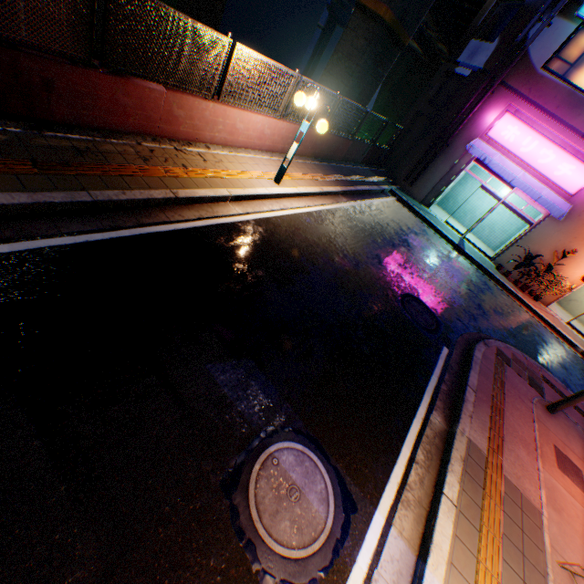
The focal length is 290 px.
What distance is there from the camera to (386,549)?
3.26 m

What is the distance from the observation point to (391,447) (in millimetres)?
4258

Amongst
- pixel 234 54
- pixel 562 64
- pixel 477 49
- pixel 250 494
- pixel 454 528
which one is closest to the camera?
pixel 250 494

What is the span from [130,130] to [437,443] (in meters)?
8.10

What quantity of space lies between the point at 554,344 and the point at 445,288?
6.12 meters

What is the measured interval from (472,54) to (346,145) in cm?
822

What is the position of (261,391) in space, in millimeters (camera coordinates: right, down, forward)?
(-400, 1295, 3818)

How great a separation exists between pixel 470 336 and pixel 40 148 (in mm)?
10206

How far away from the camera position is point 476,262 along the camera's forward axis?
1380 centimetres

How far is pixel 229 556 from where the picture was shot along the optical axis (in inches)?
101

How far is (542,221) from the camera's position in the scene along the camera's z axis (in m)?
13.6

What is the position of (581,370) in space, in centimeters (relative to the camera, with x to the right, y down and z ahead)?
(1111, 303, 1120)

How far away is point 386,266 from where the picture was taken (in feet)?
28.1

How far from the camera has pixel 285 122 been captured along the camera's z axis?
8.90 m

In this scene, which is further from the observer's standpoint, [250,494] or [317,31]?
[317,31]

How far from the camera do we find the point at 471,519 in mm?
3842

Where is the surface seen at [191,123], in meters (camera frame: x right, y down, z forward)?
(-2.32, -3.87, 6.71)

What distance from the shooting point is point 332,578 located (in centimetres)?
284

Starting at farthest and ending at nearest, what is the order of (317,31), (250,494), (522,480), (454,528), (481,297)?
(317,31) → (481,297) → (522,480) → (454,528) → (250,494)

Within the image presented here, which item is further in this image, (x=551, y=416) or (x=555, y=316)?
(x=555, y=316)

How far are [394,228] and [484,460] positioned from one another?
28.1 ft

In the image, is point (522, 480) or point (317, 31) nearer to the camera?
point (522, 480)

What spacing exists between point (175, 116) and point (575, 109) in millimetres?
15413
